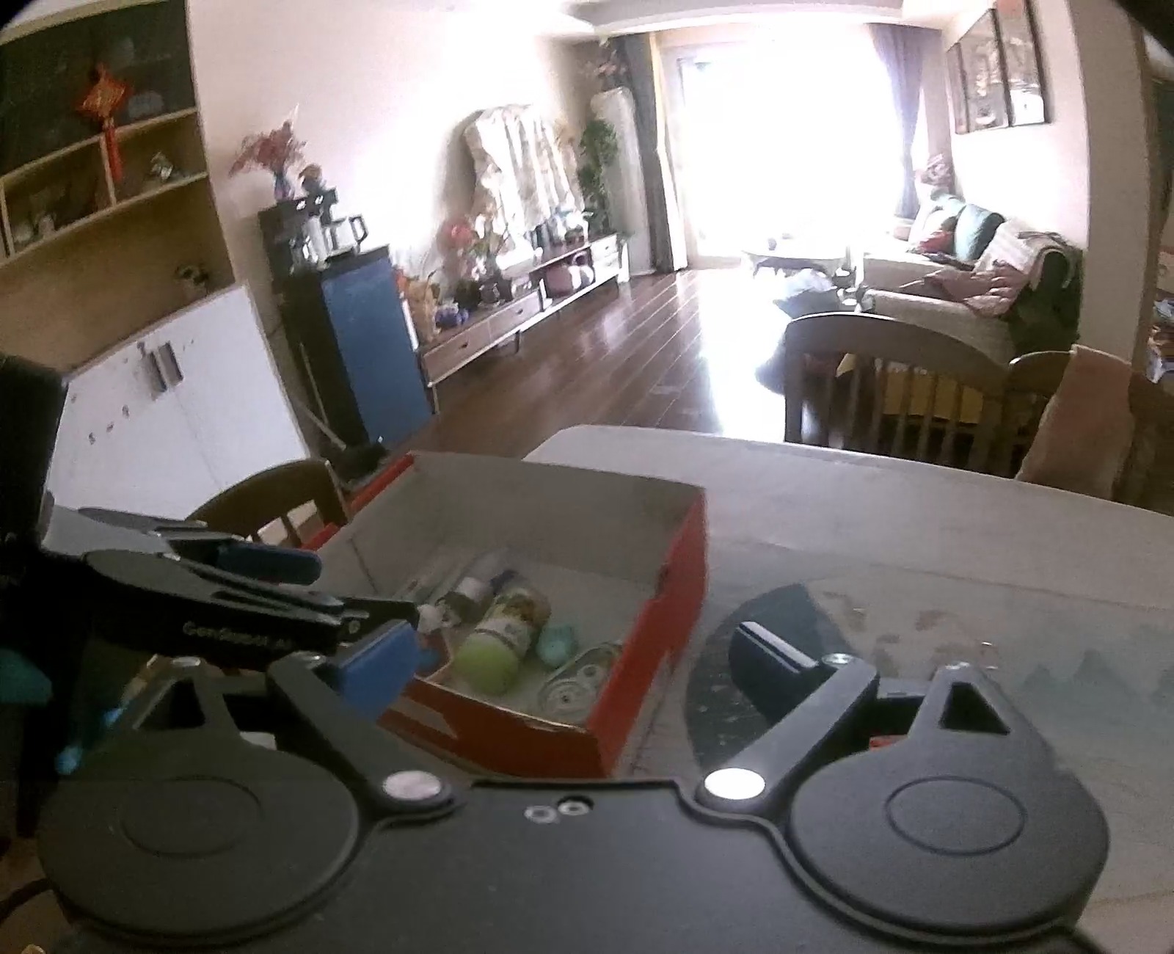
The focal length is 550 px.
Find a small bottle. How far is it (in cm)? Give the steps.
Pixel: (486, 660)
Endpoints: (481, 621), (526, 654)
Size in pixels = √((526 - 481)² + (654 - 621)²) = 56 px
Actual size ≈ 4.1 cm
Distance = focal length × actual size / size in pixels = 550 × 4.1 / 56 = 40.3 cm
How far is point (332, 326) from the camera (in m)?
1.983
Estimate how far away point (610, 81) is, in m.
3.667
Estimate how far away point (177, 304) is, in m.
1.641
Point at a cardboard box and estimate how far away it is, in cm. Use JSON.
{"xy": [613, 548], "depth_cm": 45.7}
